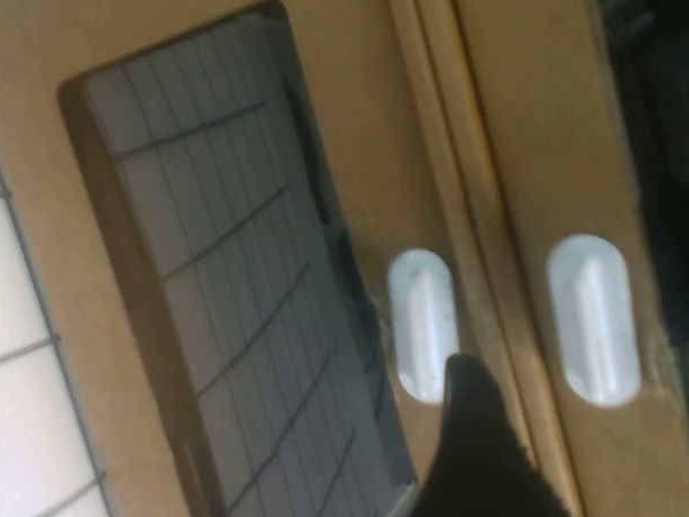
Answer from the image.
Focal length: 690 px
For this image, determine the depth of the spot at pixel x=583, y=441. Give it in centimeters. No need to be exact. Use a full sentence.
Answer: From the viewpoint of this photo, the spot at pixel x=583, y=441 is 16cm away.
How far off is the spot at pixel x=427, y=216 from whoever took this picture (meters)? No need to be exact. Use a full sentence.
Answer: Measured from the camera, the spot at pixel x=427, y=216 is 0.17m away.
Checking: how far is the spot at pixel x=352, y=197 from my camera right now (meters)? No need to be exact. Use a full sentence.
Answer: The depth of the spot at pixel x=352, y=197 is 0.17m.
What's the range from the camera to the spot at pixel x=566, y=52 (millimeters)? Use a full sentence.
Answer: The spot at pixel x=566, y=52 sits 150mm from the camera.
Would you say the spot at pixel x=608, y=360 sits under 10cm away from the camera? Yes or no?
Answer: no
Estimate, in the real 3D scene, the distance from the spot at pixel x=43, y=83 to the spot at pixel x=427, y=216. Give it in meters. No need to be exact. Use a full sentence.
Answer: In the real scene, the spot at pixel x=43, y=83 and the spot at pixel x=427, y=216 are separated by 0.12m, point to point.
